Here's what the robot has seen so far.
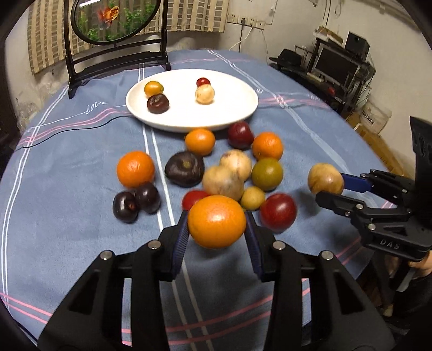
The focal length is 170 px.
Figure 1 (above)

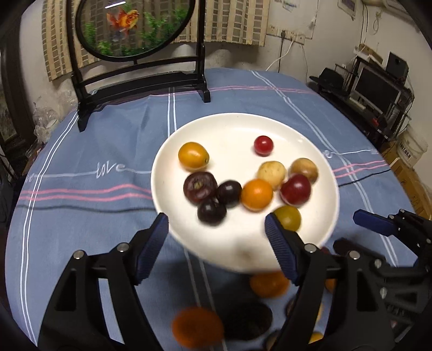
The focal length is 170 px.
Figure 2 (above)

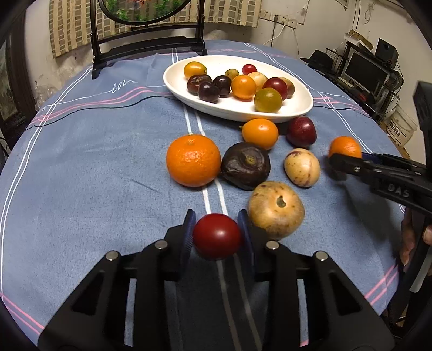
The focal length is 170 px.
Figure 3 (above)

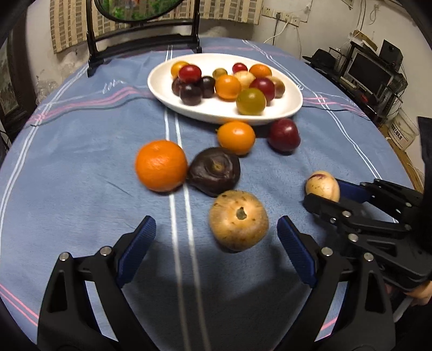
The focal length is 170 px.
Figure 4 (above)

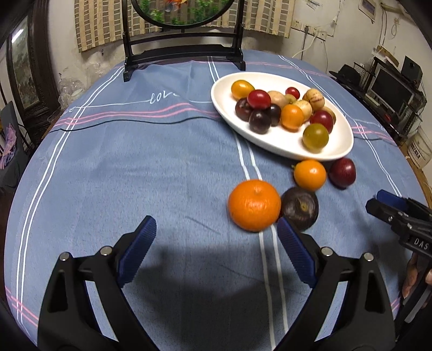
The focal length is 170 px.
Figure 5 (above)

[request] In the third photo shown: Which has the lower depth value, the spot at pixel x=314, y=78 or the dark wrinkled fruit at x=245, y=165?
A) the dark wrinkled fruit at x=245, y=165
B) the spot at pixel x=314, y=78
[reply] A)
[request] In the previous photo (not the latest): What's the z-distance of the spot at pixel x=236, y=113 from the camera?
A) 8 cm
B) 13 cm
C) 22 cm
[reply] C)
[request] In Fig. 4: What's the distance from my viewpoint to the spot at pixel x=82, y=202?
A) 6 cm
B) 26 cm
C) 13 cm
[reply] C)
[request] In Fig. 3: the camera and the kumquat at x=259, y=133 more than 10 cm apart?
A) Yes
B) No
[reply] A)
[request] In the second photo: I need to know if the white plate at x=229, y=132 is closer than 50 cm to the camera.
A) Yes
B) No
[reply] A)
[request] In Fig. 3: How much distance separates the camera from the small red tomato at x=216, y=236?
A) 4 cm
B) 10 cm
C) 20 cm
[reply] B)
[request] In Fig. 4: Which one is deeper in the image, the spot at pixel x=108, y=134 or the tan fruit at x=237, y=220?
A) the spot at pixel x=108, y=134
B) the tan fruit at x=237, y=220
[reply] A)
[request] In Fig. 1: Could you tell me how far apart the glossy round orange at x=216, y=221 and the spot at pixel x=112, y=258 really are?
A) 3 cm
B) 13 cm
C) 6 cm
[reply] C)
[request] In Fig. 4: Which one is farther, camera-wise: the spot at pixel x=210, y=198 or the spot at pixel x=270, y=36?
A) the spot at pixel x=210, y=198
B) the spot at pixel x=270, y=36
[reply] B)
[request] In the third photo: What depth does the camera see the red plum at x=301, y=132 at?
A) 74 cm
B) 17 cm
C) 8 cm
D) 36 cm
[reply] B)
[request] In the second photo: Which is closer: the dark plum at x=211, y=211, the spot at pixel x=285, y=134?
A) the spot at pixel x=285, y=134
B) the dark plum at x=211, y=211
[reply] B)
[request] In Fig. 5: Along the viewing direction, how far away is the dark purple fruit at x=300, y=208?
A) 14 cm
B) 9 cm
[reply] A)
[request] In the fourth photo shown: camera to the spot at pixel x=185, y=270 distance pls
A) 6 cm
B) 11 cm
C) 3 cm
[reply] B)
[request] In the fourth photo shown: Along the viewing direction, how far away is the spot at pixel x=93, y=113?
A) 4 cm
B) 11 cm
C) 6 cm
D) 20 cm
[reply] D)
